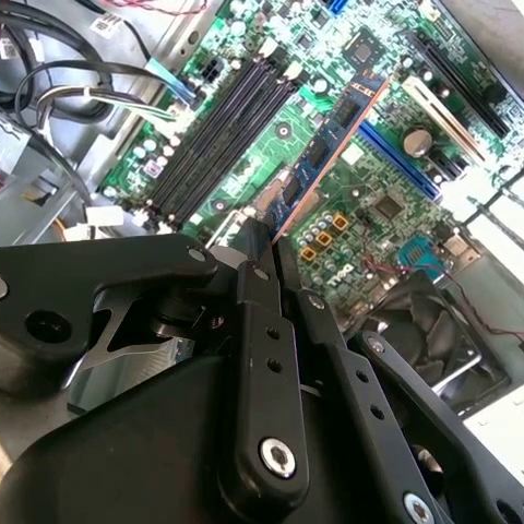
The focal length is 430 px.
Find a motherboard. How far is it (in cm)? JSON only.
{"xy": [396, 164], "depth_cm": 31.9}
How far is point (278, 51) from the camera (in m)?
0.271
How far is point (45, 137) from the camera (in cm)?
27.4
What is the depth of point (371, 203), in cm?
33.9
